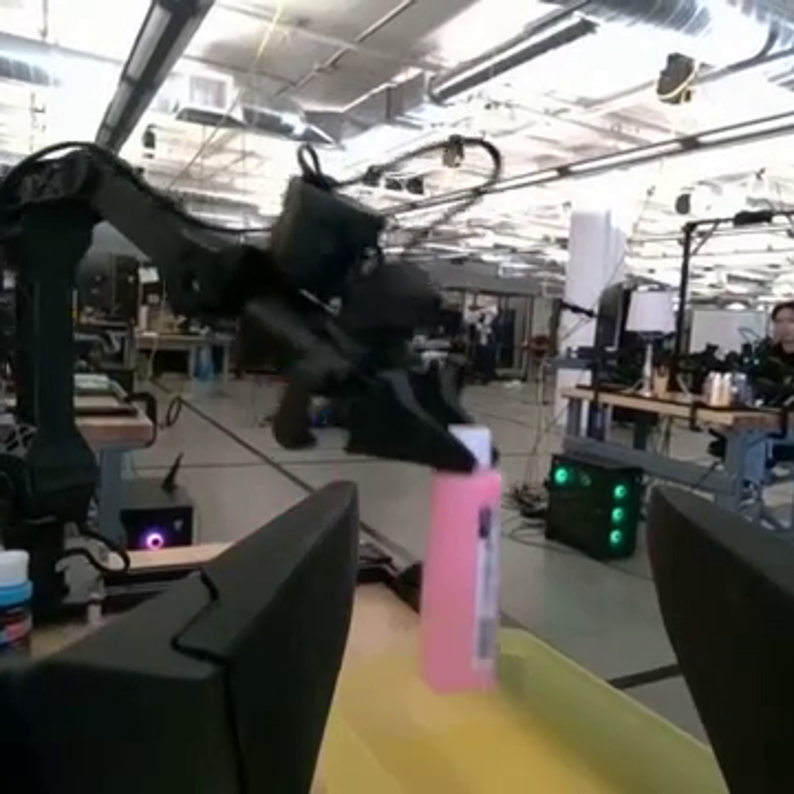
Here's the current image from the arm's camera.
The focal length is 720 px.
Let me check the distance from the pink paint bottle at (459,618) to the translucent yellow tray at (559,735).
Roughly 15.9 cm.
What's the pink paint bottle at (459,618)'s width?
Roughly 4.4 cm.
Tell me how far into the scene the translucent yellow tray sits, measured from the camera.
Roughly 52.6 cm.
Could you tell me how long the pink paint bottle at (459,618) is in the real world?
Roughly 16.6 cm.
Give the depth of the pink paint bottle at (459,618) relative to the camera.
Roughly 44.3 cm.
